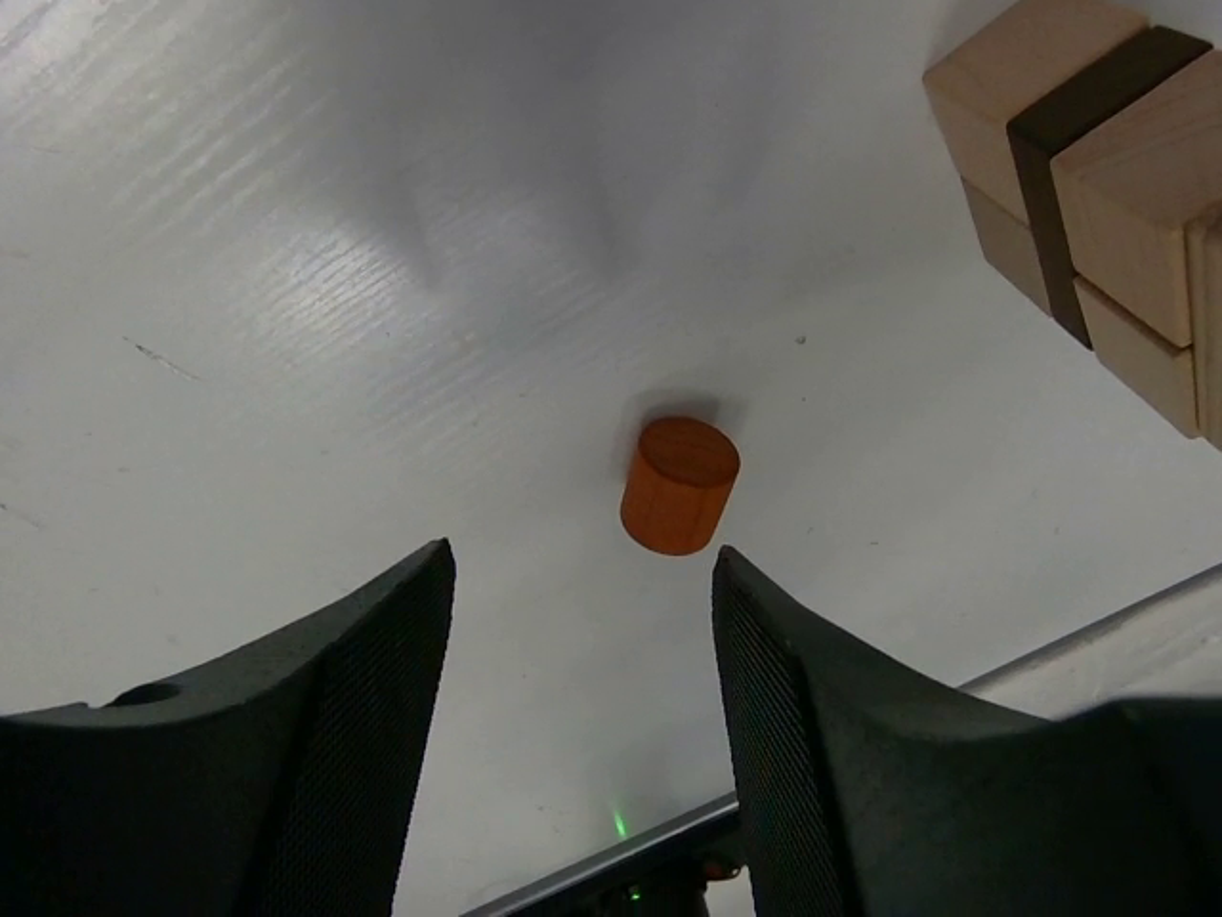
the reddish-brown round block camera distance ... 207 millimeters
the reddish-brown round block width, estimated ... 28 millimeters
longest side of the reddish-brown round block ... 40 millimeters
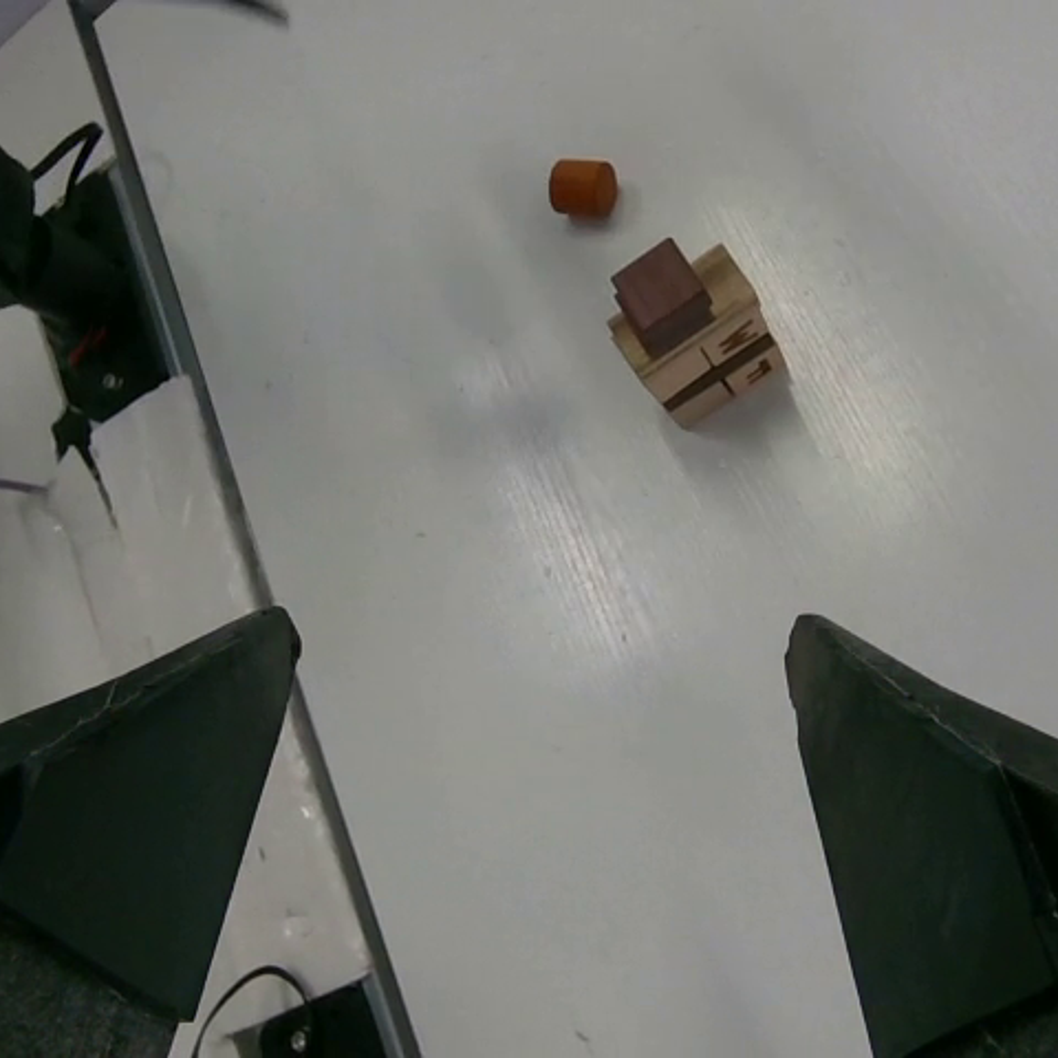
the reddish-brown round block at (583, 186) camera distance ... 473 millimeters
the dark brown block at (666, 303) width, estimated ... 31 millimeters
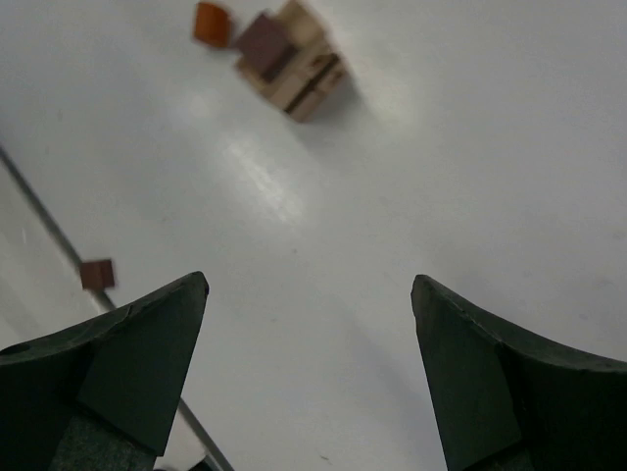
the reddish-brown round block at (212, 29) camera distance ... 331 millimeters
